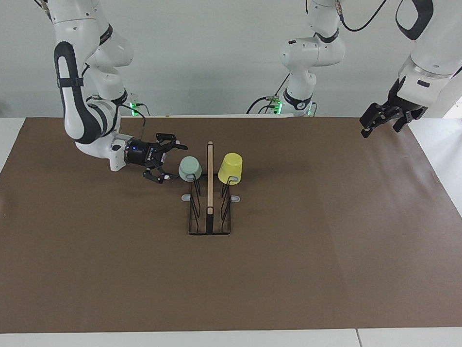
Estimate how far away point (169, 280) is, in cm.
85.8
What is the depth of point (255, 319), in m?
0.804
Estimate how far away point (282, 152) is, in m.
1.148
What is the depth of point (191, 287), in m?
0.848
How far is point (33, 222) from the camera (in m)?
0.955
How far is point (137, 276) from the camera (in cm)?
86.5
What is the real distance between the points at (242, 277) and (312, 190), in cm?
40.2
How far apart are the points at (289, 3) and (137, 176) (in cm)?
116.1
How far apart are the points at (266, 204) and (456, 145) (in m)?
0.853
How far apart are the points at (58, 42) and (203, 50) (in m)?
1.056
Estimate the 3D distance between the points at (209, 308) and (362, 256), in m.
0.487
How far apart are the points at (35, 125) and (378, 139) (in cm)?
138.0
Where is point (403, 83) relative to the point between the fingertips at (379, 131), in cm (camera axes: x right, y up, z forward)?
-5.9, 6.9, -18.1
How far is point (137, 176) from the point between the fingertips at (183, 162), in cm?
26.0
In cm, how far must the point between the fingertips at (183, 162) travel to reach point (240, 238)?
30.0
